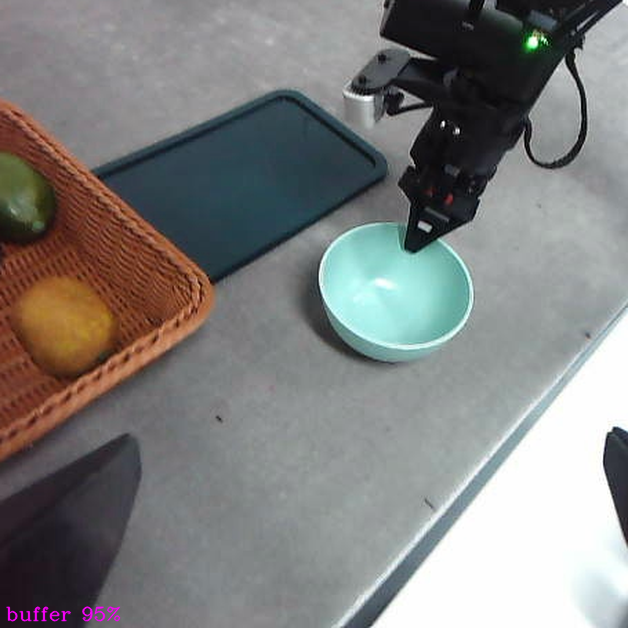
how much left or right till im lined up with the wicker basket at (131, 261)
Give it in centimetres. 18.0 cm to the left.
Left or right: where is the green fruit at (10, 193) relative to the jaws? Left.
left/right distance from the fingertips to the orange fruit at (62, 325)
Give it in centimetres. 20.2 cm to the left.
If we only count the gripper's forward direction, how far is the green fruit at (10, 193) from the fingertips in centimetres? 35.2 cm.
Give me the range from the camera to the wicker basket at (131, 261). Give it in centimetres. 46.3 cm.
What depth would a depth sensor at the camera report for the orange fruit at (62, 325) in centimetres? 40.6 cm.
